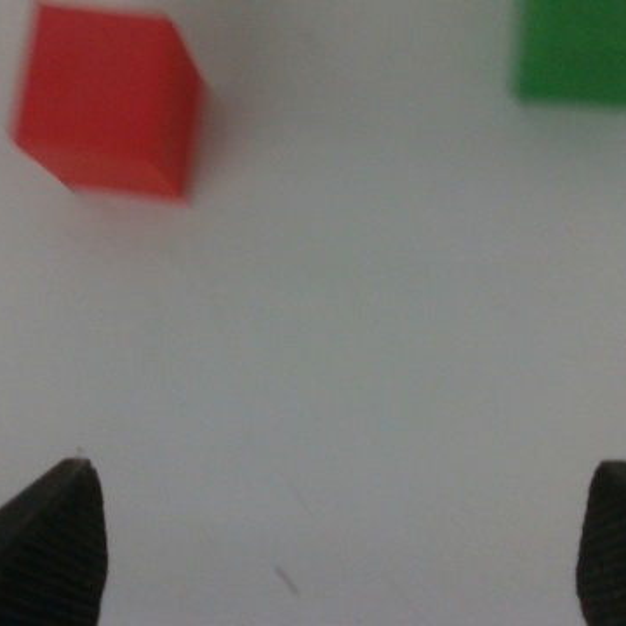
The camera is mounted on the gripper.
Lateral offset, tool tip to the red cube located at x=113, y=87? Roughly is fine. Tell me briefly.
7 centimeters to the left or so.
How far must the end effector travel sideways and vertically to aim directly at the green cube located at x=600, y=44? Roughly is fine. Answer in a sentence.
It needs 9 centimeters to the right and 6 centimeters up.
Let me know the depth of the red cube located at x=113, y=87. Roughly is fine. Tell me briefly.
27 centimeters.
